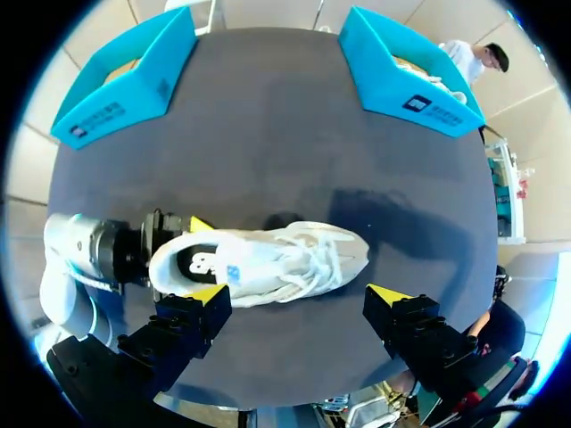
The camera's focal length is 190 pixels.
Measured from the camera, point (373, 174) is 32.5 cm away.
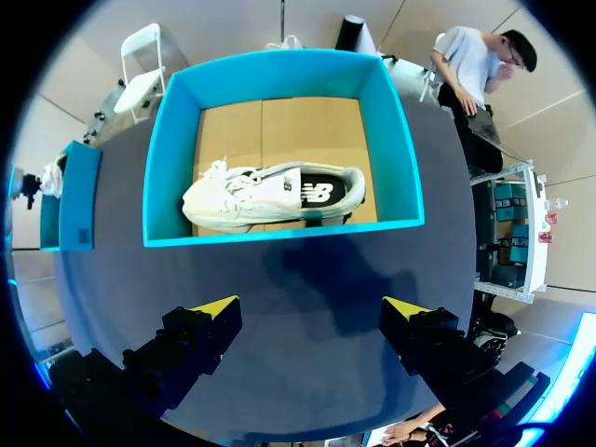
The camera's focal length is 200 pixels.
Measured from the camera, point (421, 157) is 38.1 cm away.
